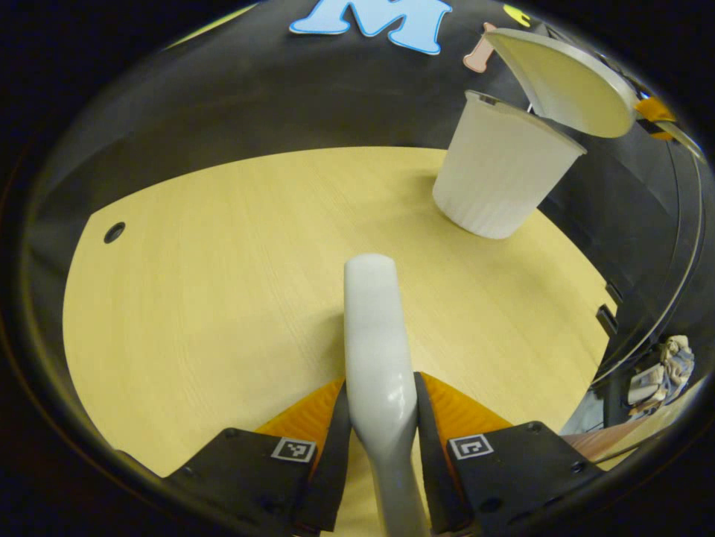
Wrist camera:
**Question:** dist the spot at pixel x=389, y=217 to the bin at x=499, y=175? Use cm. Digits only.
**Answer:** 17.2

**Question:** Which one is deeper in the image, the spot at pixel x=529, y=363 or the pale broom handle at x=374, y=335?
**Answer:** spot at pixel x=529, y=363

**Question:** Find the real distance, not the image one, between the spot at pixel x=253, y=183 and the pale broom handle at x=374, y=335. Use cm. Digits only.
**Answer:** 36.3

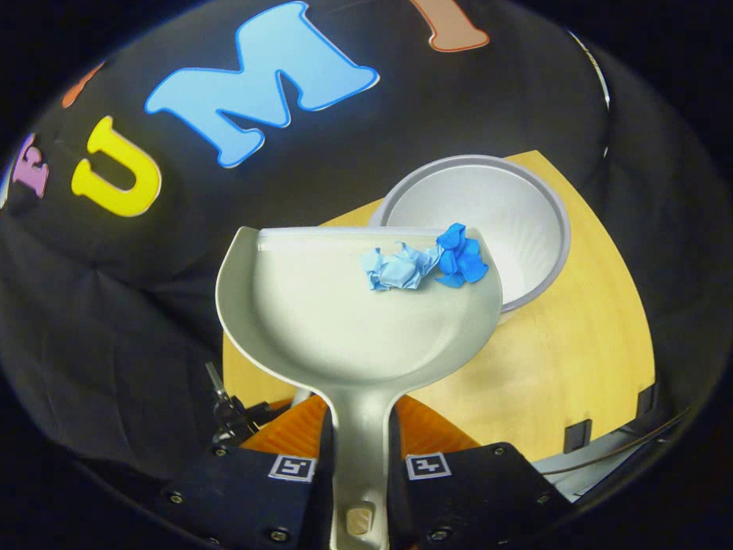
**Question:** dist the spot at pixel x=429, y=446 to the spot at pixel x=290, y=469? Use cm. Digits only.
**Answer:** 5.3

**Question:** Find the real distance, not the image one, between the spot at pixel x=325, y=428 and the spot at pixel x=252, y=447. Use cm. Digits only.
**Answer:** 3.4

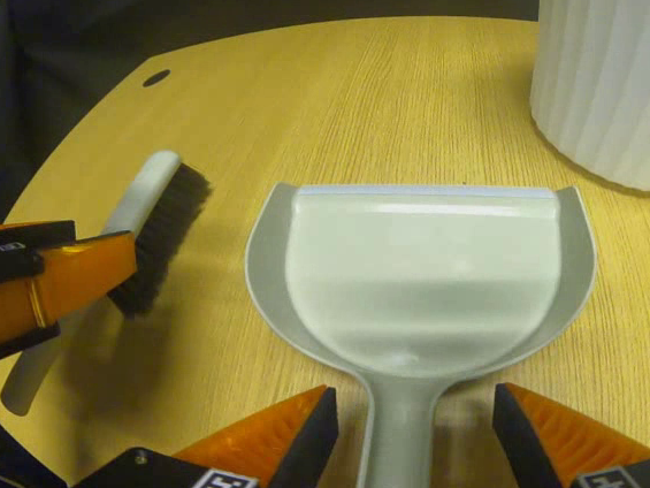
**Question:** dist the dustpan at x=422, y=273 to the spot at pixel x=327, y=330? Use cm. Digits only.
**Answer:** 5.7

**Question:** Find the real distance, not the image one, between the spot at pixel x=354, y=469 and the spot at pixel x=406, y=252. Use cm. Digits only.
**Answer:** 12.4

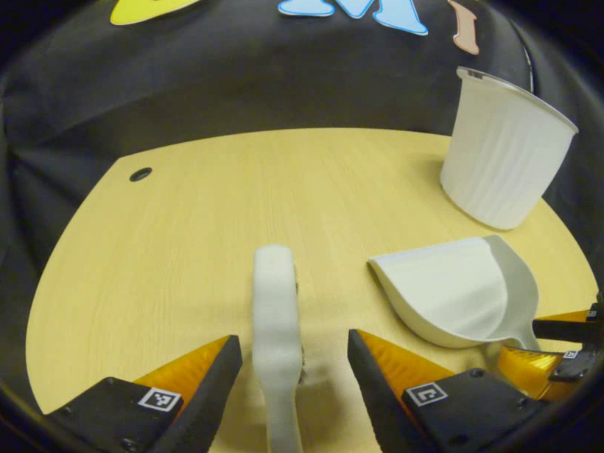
**Question:** dist the spot at pixel x=220, y=307 to the spot at pixel x=192, y=331? Use cm. Digits only.
**Answer:** 4.0

**Question:** Find the real distance, not the image one, between the spot at pixel x=229, y=67 and the spot at pixel x=171, y=138. Use cm. Digits only.
**Answer:** 22.1

